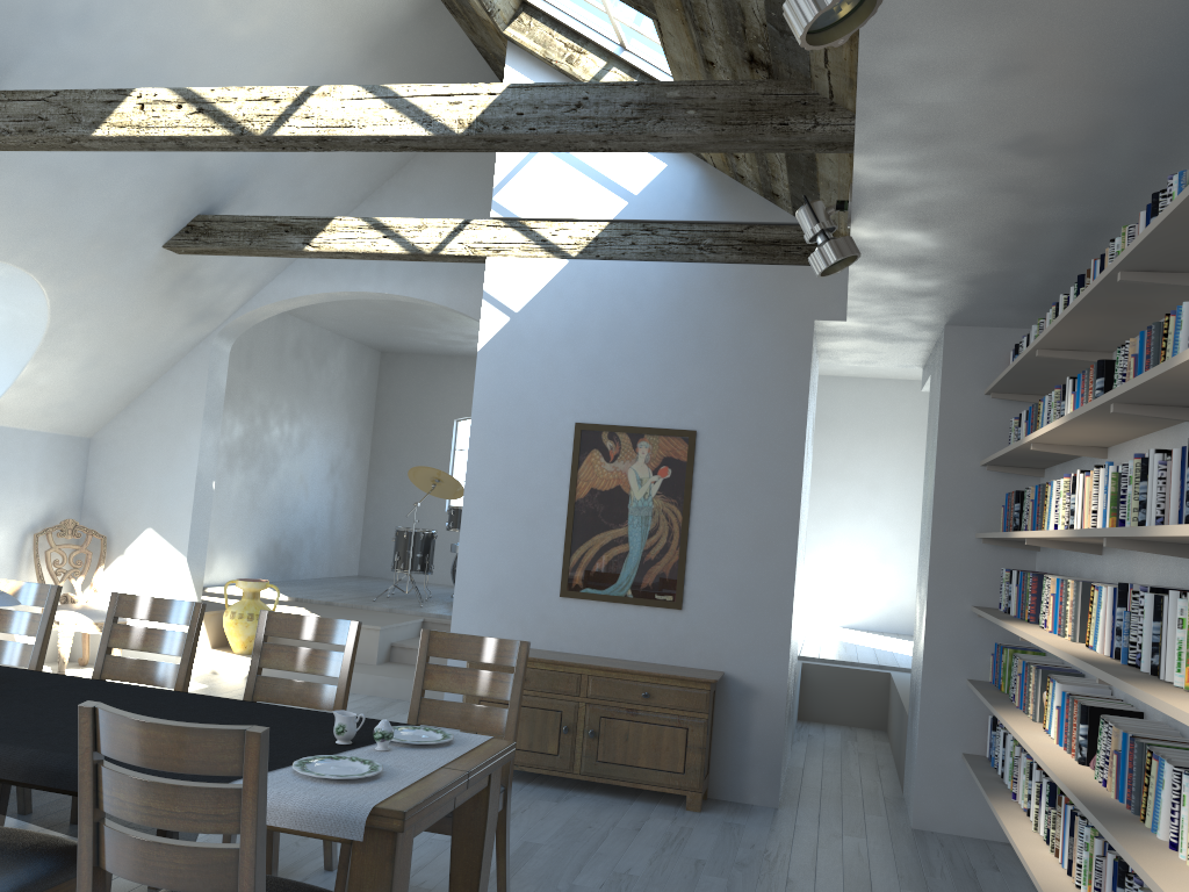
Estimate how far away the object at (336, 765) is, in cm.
292.1
